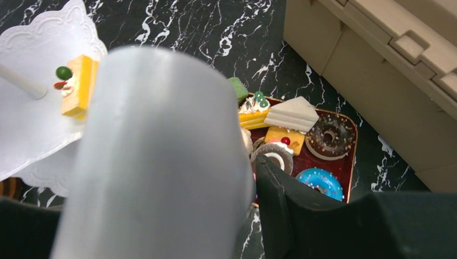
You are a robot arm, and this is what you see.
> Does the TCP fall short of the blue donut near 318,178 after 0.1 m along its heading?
no
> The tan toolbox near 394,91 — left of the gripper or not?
no
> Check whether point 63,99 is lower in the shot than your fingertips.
no
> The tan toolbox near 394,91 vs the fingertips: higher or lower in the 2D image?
higher
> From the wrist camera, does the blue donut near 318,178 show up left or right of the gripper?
right
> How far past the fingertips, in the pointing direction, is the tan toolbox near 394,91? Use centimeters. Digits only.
12.8
